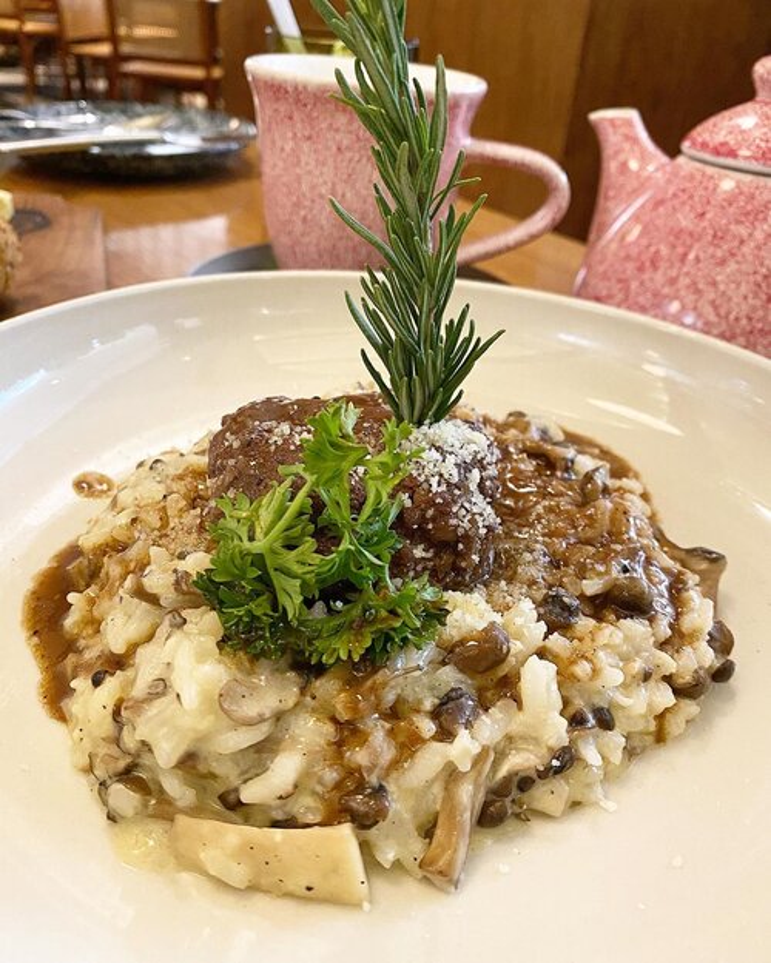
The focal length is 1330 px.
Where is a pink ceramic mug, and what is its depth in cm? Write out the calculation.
Location: (347, 165)
Edges: (261, 144), (569, 199)
Span in pixels = sqrt((569 - 261)**2 + (199 - 144)**2) = 313 px
True span ~ 11.1 cm
Distance = focal length * true span / span in pixels = 1330 * 11.1 / 313 = 47.2 cm
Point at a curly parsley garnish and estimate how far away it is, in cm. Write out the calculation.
Location: (318, 581)
Edges: (293, 652), (355, 409)
Span in pixels = sqrt((355 - 293)**2 + (652 - 409)**2) = 251 px
True span ~ 5.8 cm
Distance = focal length * true span / span in pixels = 1330 * 5.8 / 251 = 30.7 cm
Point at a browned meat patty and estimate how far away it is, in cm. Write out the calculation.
Location: (427, 493)
Edges: (224, 426), (495, 521)
Span in pixels = sqrt((495 - 224)**2 + (521 - 426)**2) = 287 px
True span ~ 7.2 cm
Distance = focal length * true span / span in pixels = 1330 * 7.2 / 287 = 33.4 cm
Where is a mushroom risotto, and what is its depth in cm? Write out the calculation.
Location: (384, 678)
Edges: (45, 678), (711, 604)
Span in pixels = sqrt((711 - 45)**2 + (678 - 604)**2) = 670 px
True span ~ 15.9 cm
Distance = focal length * true span / span in pixels = 1330 * 15.9 / 670 = 31.6 cm
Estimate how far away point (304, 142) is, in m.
0.46
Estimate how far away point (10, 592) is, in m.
0.34
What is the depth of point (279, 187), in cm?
48.4
